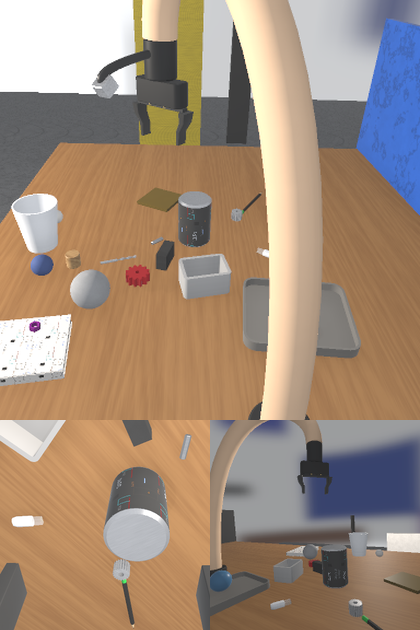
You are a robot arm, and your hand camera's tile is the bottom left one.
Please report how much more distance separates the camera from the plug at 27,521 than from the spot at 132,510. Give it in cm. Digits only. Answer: 14.5
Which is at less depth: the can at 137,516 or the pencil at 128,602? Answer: can
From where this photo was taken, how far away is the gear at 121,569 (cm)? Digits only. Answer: 49.0
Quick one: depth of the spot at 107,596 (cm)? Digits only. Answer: 56.3
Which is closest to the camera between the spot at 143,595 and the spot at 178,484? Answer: spot at 178,484
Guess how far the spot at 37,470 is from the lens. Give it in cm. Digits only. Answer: 43.0
